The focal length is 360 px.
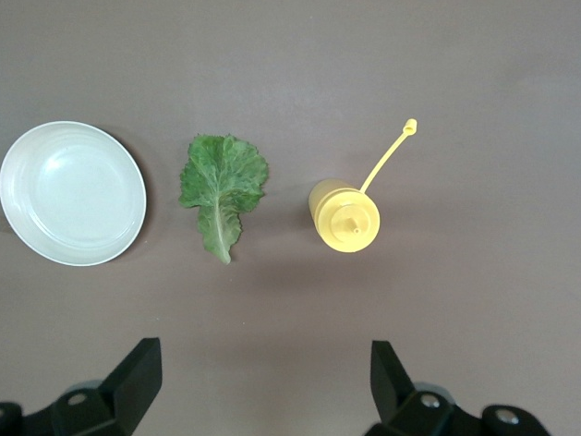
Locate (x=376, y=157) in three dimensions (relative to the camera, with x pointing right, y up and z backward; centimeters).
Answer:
(12.0, 8.5, -50.0)

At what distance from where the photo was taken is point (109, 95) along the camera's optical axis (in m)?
0.485

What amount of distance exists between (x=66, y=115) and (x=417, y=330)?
596 mm

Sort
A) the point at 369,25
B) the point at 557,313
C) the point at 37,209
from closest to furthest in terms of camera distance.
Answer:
the point at 369,25, the point at 37,209, the point at 557,313

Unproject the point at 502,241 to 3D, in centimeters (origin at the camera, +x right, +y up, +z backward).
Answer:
(31.4, -3.5, -52.1)

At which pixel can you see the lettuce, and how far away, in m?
(222, 186), 0.490 m

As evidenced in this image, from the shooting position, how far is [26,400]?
0.569 meters

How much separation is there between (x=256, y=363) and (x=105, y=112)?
0.428 meters

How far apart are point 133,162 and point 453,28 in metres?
0.461

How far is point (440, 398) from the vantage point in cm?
10.4

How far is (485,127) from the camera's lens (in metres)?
0.492

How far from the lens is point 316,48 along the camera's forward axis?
474 mm

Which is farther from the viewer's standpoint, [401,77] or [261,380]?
[261,380]

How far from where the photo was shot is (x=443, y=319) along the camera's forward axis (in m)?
0.544

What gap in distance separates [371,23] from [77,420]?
1.680ft

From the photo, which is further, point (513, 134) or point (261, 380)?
point (261, 380)

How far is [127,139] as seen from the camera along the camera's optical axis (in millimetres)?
495

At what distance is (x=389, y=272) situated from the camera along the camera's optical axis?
530 millimetres
